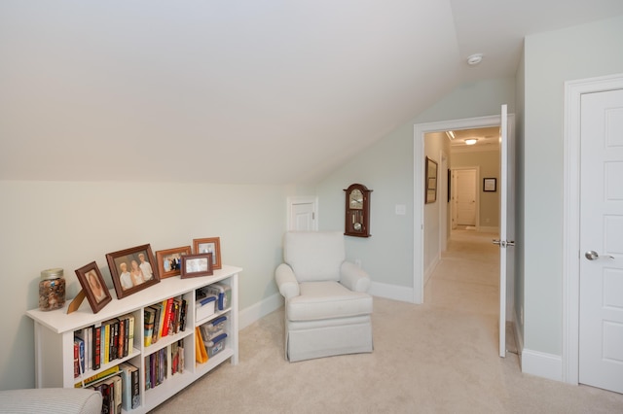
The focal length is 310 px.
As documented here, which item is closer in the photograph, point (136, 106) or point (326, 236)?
point (136, 106)

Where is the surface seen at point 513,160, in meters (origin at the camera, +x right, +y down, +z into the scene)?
(1.83, -0.42, 2.81)

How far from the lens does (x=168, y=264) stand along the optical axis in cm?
206

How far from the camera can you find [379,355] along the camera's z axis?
2361 millimetres

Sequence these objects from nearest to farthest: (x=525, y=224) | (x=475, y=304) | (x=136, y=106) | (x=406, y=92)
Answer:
(x=136, y=106), (x=525, y=224), (x=406, y=92), (x=475, y=304)

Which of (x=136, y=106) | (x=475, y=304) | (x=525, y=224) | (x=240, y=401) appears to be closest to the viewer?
(x=136, y=106)

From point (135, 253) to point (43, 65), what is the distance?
110 cm

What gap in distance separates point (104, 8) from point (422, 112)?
3004 millimetres

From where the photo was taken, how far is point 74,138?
1.42m

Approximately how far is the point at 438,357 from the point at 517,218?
4.38ft

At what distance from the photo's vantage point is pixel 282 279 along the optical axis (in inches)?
96.7

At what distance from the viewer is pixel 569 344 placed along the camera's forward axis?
2.04 m

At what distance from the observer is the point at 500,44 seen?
7.54ft

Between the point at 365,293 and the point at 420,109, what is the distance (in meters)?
1.99

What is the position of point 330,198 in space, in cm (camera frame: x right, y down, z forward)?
(24, -10, 392)

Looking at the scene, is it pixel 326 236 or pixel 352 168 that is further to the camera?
pixel 352 168

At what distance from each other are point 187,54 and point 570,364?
2879 mm

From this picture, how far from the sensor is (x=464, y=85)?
3145 mm

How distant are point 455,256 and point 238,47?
5780 millimetres

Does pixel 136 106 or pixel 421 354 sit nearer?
pixel 136 106

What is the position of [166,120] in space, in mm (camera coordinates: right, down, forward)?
(-731, -441, 1567)

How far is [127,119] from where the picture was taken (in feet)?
4.75

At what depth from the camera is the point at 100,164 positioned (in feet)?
5.45
